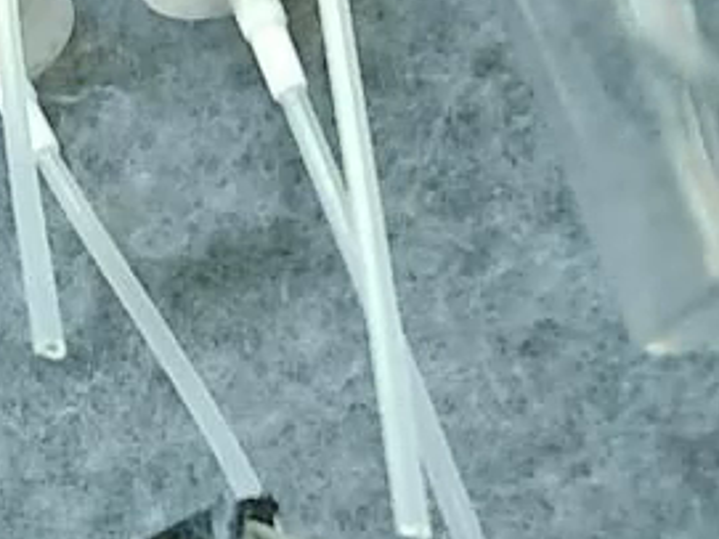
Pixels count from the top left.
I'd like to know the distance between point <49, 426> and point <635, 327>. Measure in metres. ~0.076 metres
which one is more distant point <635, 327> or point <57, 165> Point <57, 165> is further away.
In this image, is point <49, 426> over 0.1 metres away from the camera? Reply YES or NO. YES
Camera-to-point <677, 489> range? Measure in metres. Approximately 0.125 metres.
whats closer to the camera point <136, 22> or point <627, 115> Looks like point <627, 115>.
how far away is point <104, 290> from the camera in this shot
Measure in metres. Its depth is about 0.152 metres.
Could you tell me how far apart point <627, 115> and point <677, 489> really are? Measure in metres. Close to 0.039 metres.
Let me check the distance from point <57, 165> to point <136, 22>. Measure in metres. Approximately 0.021 metres.
